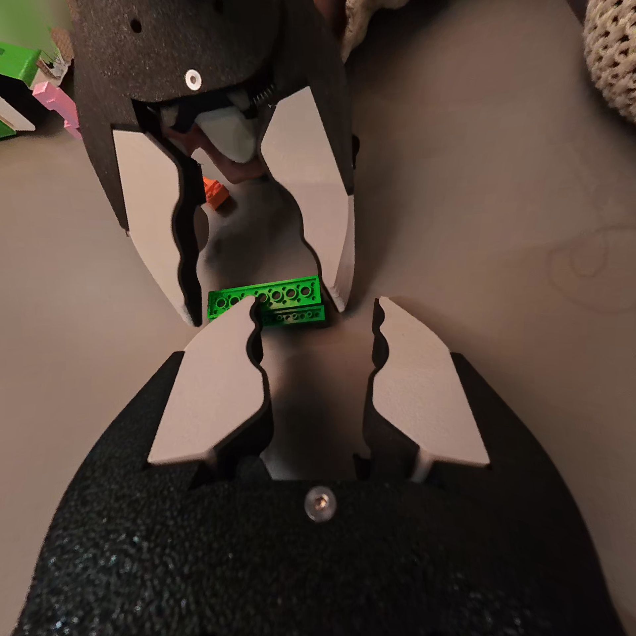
Depth reading at the point at 238,346?
a. 1.8 inches
b. 3.7 inches
c. 0.9 inches
Answer: b
Of the two, the point at 240,370 and the point at 495,16, which is closest to the camera?
a. the point at 495,16
b. the point at 240,370
Answer: b
Straight-line distance, the point at 495,16 to the point at 238,346?
a. 3.0 inches
b. 11.7 inches
c. 5.9 inches
d. 23.2 inches
Answer: b
